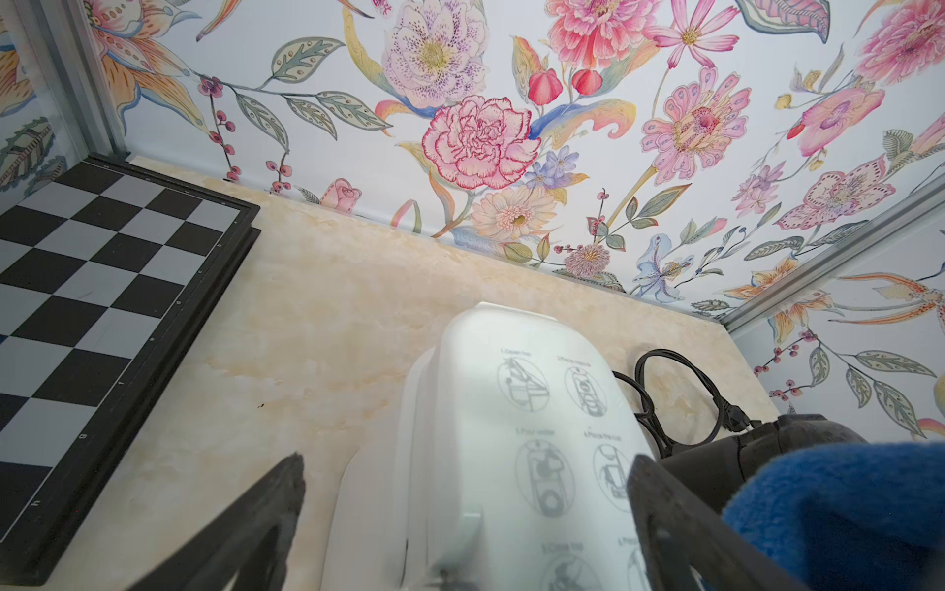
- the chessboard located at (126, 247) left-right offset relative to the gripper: 305 mm left
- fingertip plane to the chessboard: 216 mm
